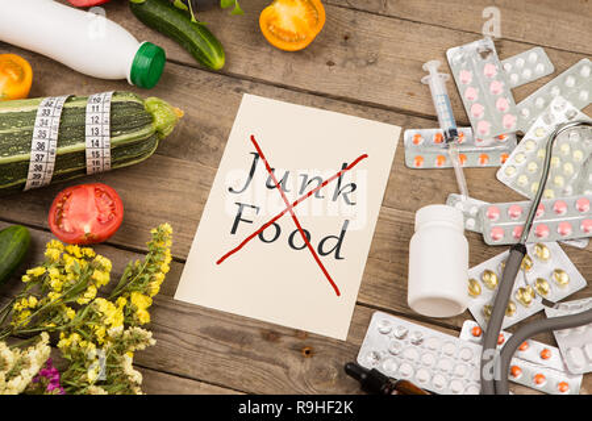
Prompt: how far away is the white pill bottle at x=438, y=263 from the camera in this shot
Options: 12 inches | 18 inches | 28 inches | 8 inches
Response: 28 inches

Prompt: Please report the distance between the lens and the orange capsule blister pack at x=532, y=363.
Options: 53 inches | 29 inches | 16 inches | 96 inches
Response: 29 inches

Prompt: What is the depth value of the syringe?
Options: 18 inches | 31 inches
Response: 31 inches

